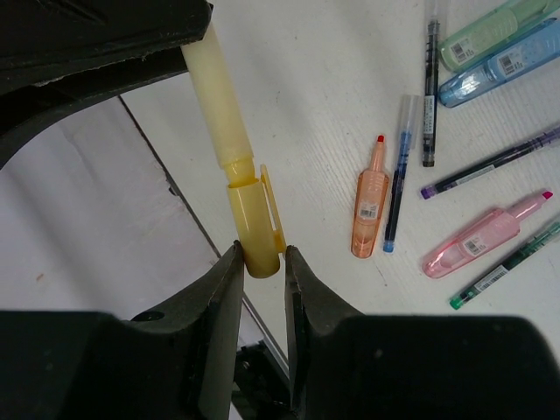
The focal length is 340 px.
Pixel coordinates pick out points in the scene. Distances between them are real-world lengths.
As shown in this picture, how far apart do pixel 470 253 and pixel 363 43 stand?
200 mm

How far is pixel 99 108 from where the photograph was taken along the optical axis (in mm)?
403

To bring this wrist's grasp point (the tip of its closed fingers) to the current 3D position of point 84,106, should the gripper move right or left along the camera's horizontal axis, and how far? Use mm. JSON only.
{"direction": "left", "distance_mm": 78}

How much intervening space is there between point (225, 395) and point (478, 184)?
0.280 meters

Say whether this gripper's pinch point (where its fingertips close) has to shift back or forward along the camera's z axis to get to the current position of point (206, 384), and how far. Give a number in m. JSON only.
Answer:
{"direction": "back", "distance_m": 0.085}

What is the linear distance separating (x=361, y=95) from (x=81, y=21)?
0.774 ft

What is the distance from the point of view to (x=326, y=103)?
1.020 feet

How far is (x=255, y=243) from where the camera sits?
0.134 metres

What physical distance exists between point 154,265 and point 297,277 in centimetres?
38.8

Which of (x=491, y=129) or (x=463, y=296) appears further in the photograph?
(x=463, y=296)

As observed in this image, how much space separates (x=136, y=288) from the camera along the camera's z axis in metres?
0.476

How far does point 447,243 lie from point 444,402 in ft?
1.015

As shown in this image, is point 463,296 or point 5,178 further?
point 5,178

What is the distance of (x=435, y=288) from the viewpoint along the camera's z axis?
1.068ft

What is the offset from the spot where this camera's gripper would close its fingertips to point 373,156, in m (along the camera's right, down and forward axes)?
(0.088, -0.069, 0.153)

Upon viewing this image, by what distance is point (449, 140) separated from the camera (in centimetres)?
28.4

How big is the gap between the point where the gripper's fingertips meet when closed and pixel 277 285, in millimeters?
248

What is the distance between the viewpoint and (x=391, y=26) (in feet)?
0.900

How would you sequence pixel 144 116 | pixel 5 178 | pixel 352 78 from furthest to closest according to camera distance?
pixel 5 178, pixel 144 116, pixel 352 78

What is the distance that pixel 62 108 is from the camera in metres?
0.140

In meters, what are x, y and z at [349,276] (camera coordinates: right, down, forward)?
(0.071, 0.064, 0.354)

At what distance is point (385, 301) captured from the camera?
0.348m

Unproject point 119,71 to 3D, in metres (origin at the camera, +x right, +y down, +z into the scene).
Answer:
(-0.067, -0.060, 0.141)

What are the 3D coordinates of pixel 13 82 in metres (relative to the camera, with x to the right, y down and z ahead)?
(-0.085, -0.042, 0.108)

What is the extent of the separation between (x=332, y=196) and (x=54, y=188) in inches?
15.68

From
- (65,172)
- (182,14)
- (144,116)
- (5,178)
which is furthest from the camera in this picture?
(5,178)
